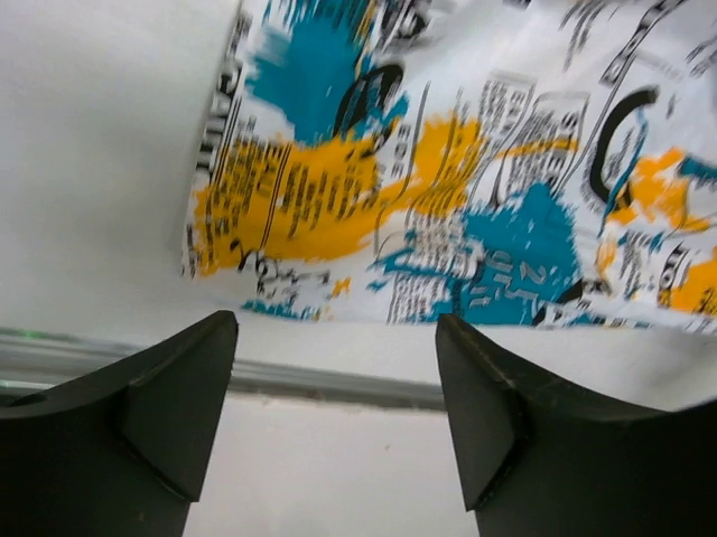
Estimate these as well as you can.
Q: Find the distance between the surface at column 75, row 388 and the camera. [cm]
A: 7.9 centimetres
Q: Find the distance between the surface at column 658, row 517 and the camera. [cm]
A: 4.6 centimetres
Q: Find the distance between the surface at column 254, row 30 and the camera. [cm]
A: 18.8 centimetres
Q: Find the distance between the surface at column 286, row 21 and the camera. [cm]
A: 18.7 centimetres
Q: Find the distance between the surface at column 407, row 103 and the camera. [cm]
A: 22.3 centimetres
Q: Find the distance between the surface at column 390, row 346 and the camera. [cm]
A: 33.3 centimetres
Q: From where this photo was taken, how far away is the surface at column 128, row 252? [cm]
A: 23.0 centimetres
